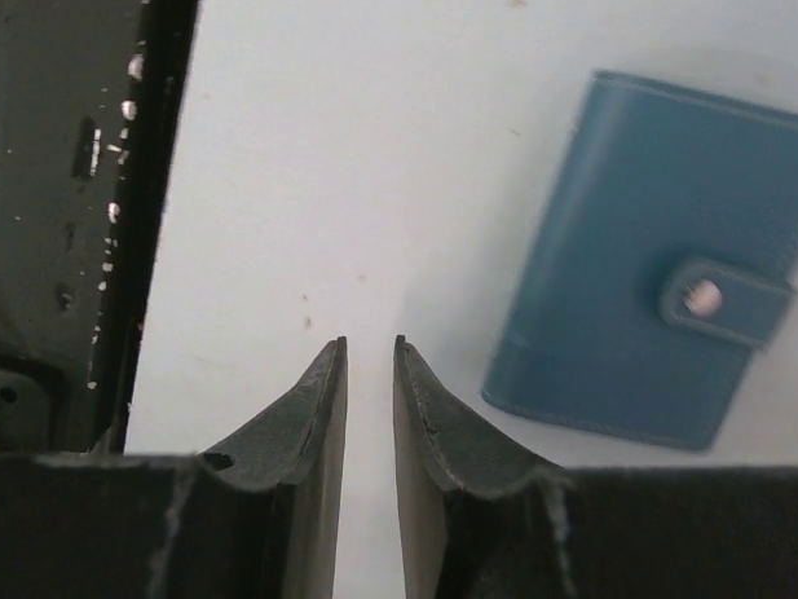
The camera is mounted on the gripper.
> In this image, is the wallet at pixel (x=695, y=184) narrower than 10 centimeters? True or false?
True
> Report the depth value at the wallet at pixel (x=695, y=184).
Around 15.1 centimeters
